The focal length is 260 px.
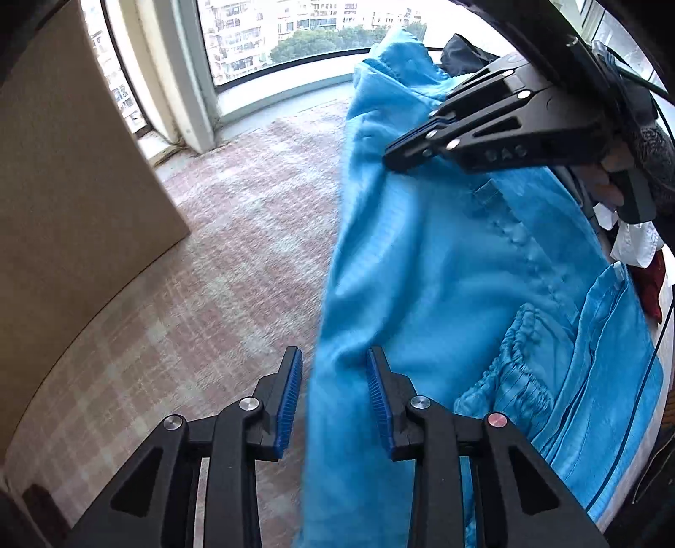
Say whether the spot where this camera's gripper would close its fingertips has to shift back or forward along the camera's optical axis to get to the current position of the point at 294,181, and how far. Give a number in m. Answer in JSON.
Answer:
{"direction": "forward", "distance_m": 0.053}

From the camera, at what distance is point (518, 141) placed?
0.075m

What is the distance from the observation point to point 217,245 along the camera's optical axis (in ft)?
0.533

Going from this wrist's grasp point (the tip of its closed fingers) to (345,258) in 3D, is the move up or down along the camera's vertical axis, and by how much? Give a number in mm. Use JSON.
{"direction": "up", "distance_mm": 49}

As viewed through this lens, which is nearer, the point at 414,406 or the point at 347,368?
the point at 414,406

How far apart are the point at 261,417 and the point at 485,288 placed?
13.1 cm

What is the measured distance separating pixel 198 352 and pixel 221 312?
2.9 cm

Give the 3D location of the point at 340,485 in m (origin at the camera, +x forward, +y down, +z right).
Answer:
(0.093, 0.092, 0.003)

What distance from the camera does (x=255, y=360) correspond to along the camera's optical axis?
0.136 metres

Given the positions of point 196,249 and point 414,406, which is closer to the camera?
point 414,406

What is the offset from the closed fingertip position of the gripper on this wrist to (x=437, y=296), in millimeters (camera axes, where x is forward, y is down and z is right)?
(1, -29, 56)

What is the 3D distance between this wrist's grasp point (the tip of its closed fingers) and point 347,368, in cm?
1.7

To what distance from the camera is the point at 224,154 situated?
195 mm

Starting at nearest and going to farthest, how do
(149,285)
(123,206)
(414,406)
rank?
(414,406), (123,206), (149,285)

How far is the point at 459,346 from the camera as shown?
0.392 feet

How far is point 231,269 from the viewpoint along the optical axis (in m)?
0.156

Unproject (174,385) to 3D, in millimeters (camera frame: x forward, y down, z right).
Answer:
(128, 61, -96)

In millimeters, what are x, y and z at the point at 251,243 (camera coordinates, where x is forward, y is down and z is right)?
(163, -27, -54)

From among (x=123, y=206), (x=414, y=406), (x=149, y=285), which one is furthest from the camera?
(x=149, y=285)

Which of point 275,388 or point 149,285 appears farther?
point 149,285

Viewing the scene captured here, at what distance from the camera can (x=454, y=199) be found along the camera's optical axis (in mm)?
153

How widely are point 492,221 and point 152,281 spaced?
0.781 feet

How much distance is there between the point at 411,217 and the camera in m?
0.141

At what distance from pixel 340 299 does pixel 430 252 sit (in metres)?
0.060

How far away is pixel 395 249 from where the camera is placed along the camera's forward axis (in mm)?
133

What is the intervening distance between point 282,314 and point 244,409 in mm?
78

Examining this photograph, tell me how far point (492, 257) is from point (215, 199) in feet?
0.651
